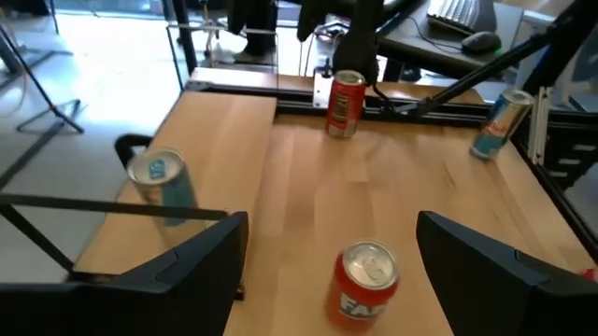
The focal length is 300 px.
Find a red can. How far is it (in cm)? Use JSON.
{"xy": [363, 279], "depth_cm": 28.3}
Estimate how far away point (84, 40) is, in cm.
279.3
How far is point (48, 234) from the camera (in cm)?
135.3
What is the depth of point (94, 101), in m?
2.135
